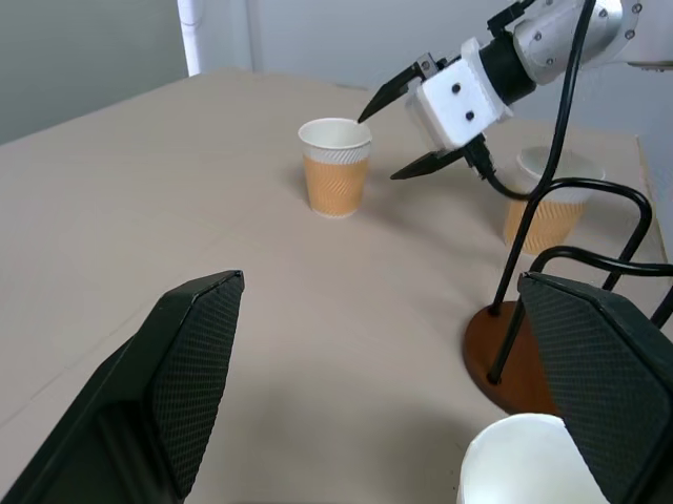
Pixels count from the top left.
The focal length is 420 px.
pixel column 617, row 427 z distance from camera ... 68 millimetres
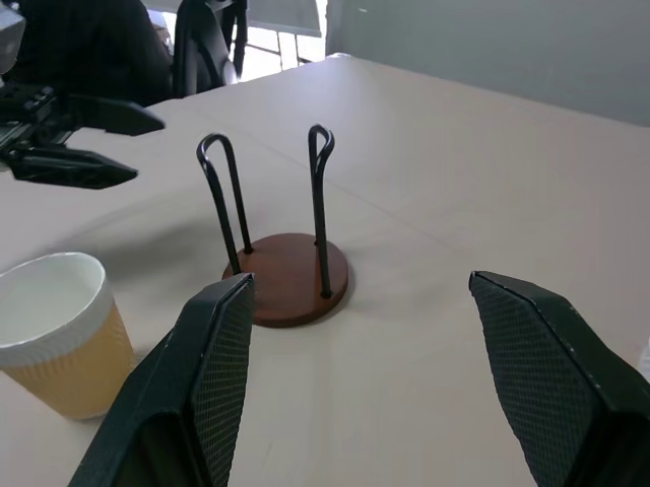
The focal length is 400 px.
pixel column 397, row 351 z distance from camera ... 278 millimetres
